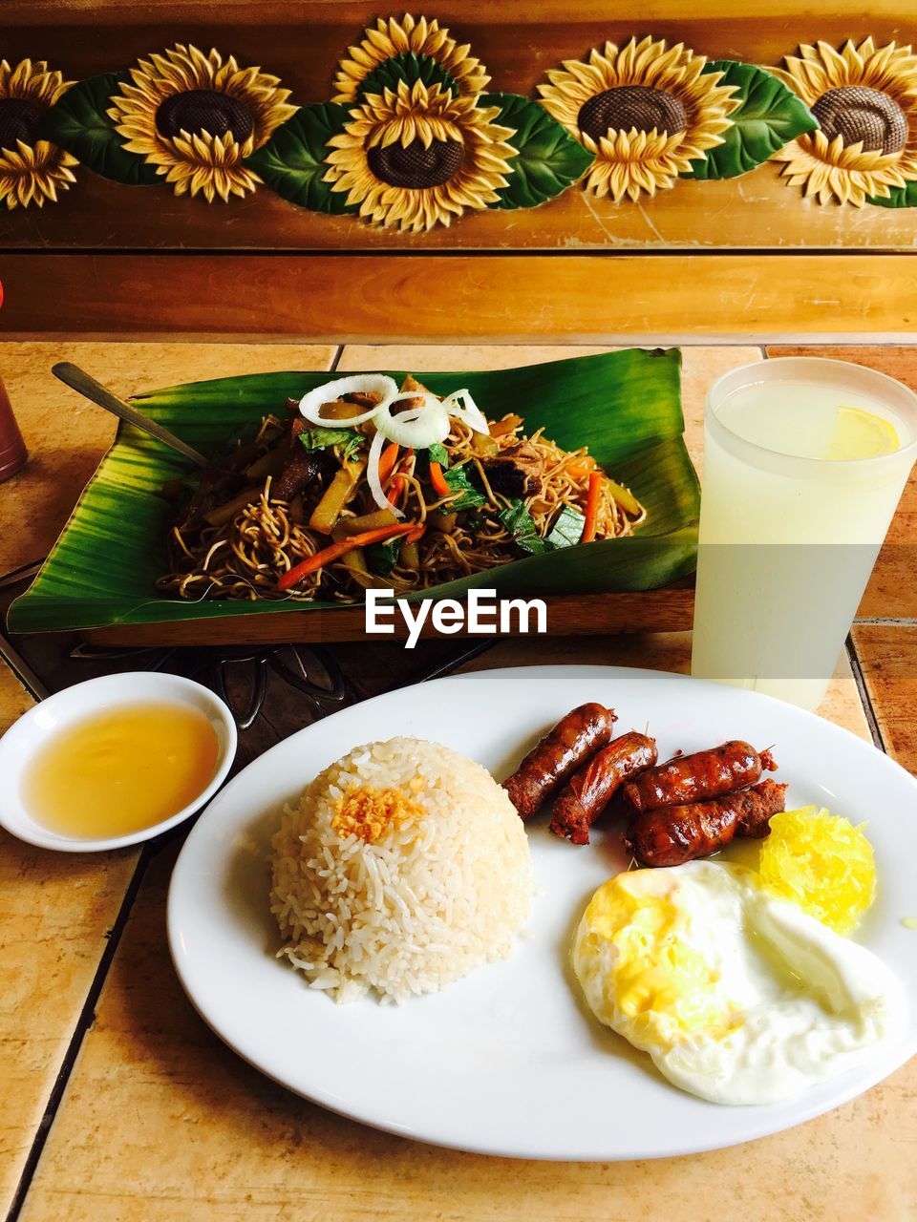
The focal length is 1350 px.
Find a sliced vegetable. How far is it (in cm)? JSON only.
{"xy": [339, 553], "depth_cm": 57.9}
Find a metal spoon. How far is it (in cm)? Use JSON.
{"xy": [122, 410], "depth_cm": 61.2}
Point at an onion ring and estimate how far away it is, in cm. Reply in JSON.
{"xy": [348, 389], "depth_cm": 61.9}
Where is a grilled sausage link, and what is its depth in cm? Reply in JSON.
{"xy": [703, 825], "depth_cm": 45.1}
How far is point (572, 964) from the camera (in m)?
0.435
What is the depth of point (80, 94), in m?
0.917
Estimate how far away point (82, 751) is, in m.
0.486
